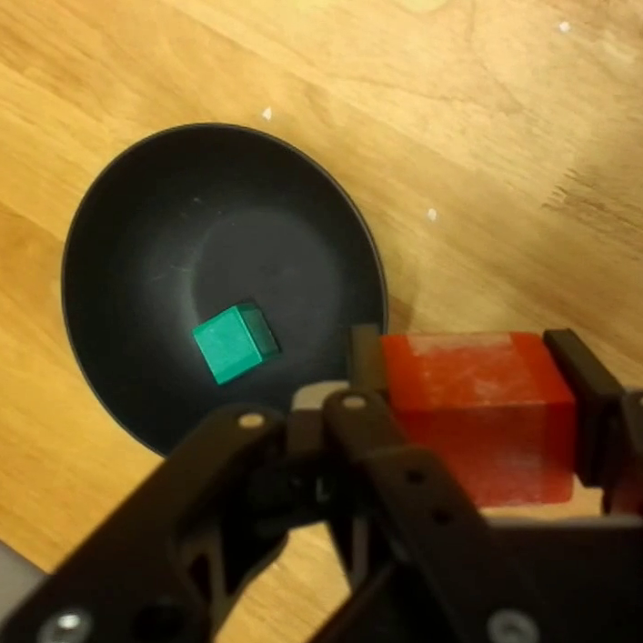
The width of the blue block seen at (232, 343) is 1.6 in.
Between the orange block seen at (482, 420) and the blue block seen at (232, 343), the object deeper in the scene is the blue block.
